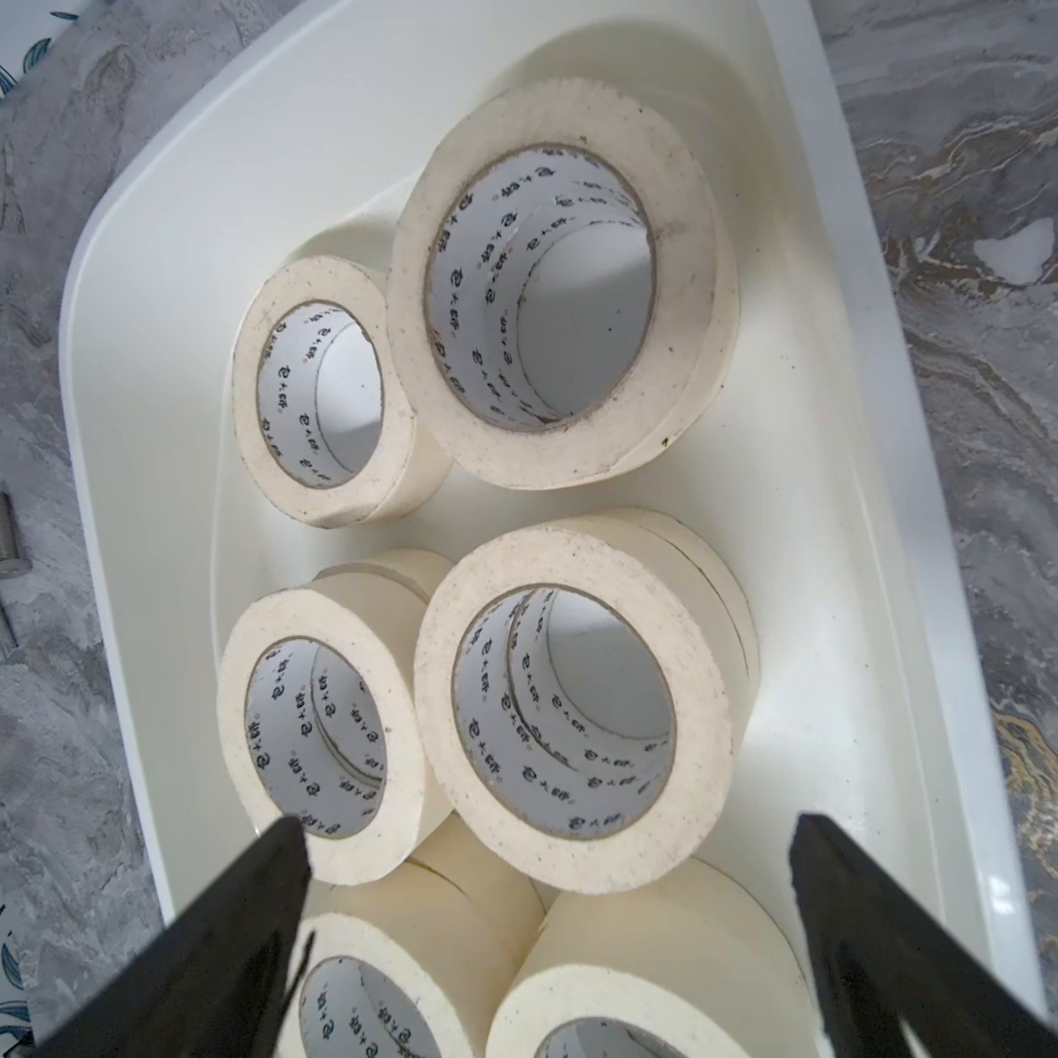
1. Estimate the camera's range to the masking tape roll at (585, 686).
0.273 meters
